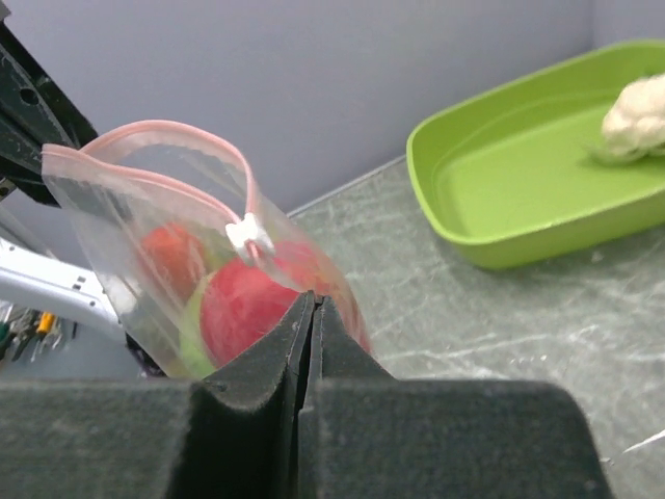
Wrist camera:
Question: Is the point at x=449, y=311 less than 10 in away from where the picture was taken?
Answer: no

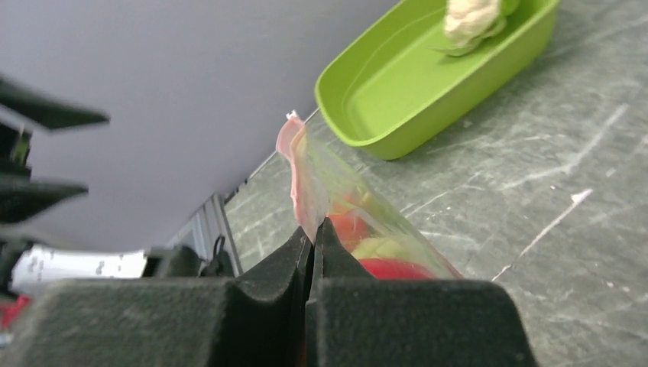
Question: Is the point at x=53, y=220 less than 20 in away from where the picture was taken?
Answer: no

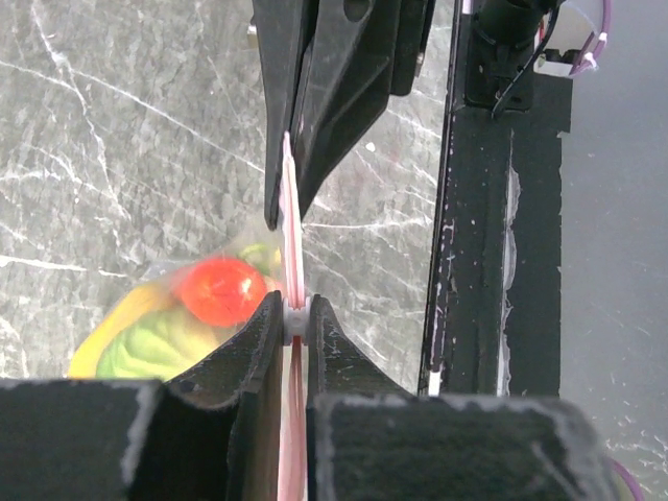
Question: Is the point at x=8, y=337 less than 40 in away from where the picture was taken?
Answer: yes

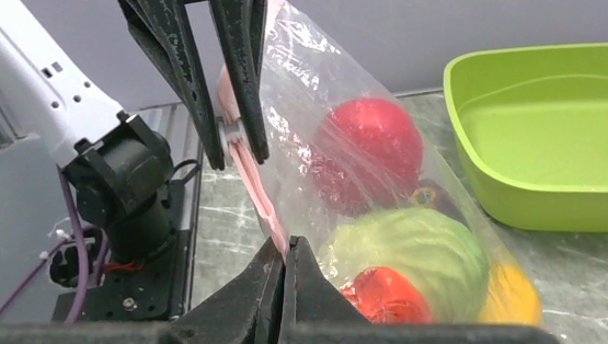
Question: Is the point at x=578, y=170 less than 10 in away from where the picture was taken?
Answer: no

